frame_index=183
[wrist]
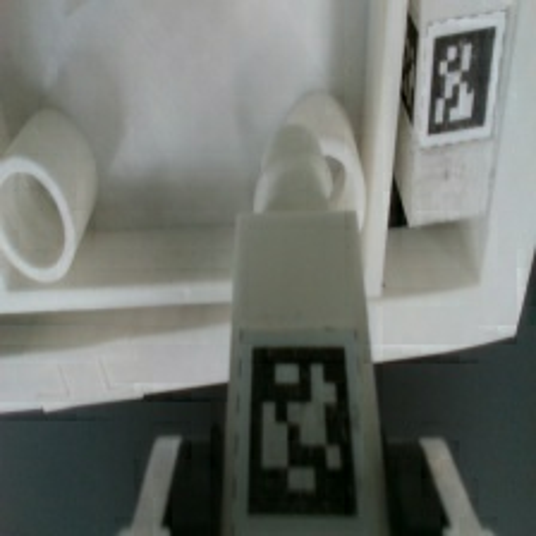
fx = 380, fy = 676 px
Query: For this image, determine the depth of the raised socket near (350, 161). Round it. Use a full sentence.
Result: In this image, the depth of the raised socket near (350, 161) is roughly 15 cm.
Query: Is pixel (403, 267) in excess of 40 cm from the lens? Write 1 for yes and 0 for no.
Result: 0
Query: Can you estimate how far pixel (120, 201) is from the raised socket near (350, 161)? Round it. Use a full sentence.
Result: The real-world distance between the raised socket near (350, 161) and pixel (120, 201) is approximately 10 cm.
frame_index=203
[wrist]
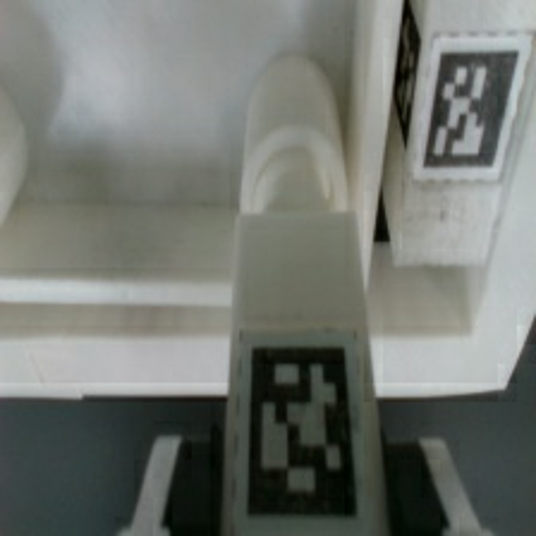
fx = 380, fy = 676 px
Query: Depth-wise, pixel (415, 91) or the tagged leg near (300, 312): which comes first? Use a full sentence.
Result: Looking at pixel (415, 91) and the tagged leg near (300, 312), the camera sits closer to the tagged leg near (300, 312).
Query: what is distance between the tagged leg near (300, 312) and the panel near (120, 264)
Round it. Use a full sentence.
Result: The vector from the tagged leg near (300, 312) to the panel near (120, 264) has a length of 9 cm.
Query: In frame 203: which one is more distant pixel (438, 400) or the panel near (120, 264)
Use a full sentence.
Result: As for pixel (438, 400) and the panel near (120, 264), the farther away is pixel (438, 400).
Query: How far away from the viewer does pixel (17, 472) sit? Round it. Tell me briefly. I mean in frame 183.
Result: The photo places pixel (17, 472) at a depth of 24 cm.
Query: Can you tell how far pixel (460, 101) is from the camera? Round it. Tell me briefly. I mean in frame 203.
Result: Pixel (460, 101) sits 10 cm from the camera.
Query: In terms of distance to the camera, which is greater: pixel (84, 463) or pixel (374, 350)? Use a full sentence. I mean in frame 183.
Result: Of pixel (84, 463) and pixel (374, 350), the camera is farther from pixel (84, 463).
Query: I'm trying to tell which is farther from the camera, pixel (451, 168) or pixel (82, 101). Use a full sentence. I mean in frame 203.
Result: Of pixel (451, 168) and pixel (82, 101), the camera is farther from pixel (82, 101).
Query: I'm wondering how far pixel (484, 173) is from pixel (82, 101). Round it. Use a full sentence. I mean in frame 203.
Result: Measured in 3D, the distance from pixel (82, 101) to pixel (484, 173) is 13 cm.
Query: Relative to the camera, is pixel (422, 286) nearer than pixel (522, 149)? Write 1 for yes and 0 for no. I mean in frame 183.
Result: 0
